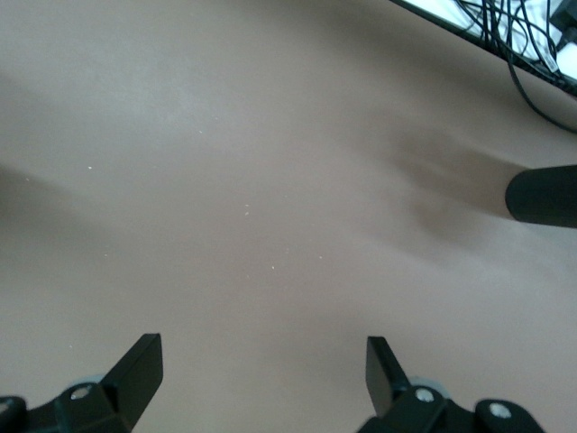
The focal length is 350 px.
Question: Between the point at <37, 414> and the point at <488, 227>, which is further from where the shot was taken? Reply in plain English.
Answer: In this photo, of the point at <488, 227> and the point at <37, 414>, the more distant one is the point at <488, 227>.

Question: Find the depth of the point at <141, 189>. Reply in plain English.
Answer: Looking through the camera, the point at <141, 189> is about 58.2 centimeters away.

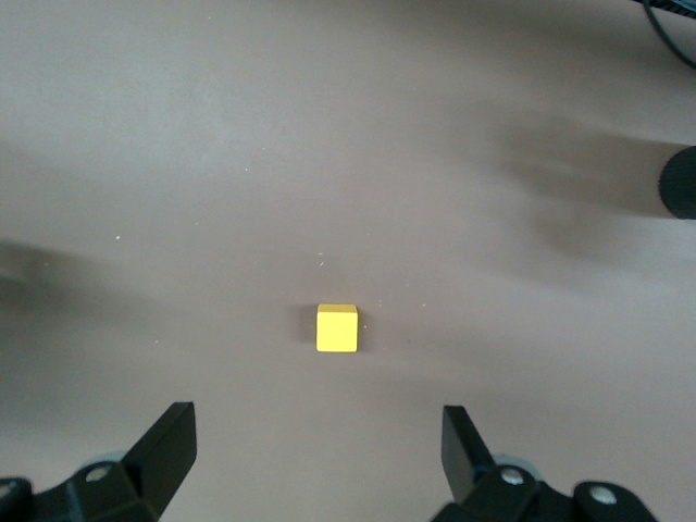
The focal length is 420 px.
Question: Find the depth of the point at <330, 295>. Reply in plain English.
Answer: Looking through the camera, the point at <330, 295> is about 56.3 centimeters away.

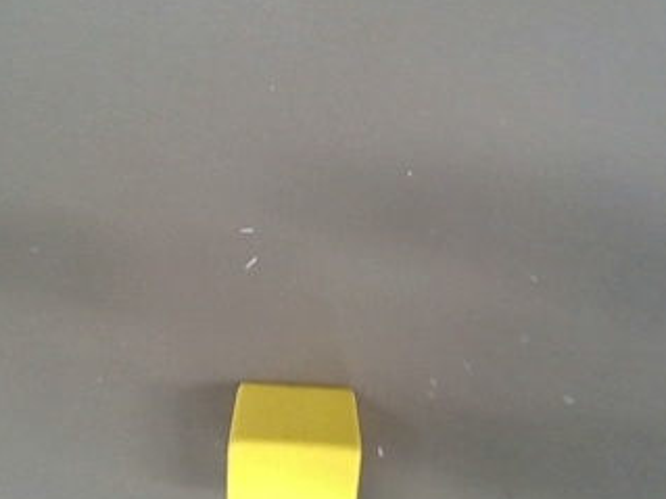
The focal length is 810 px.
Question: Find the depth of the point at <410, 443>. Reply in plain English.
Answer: Looking through the camera, the point at <410, 443> is about 35.2 centimeters away.

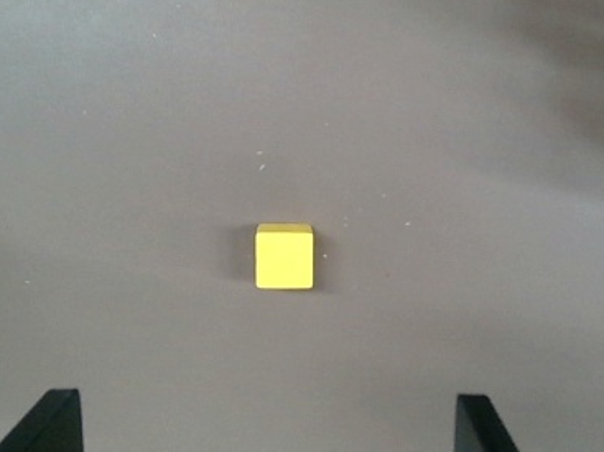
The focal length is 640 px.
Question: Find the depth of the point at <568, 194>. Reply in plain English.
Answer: Looking through the camera, the point at <568, 194> is about 60.2 centimeters away.

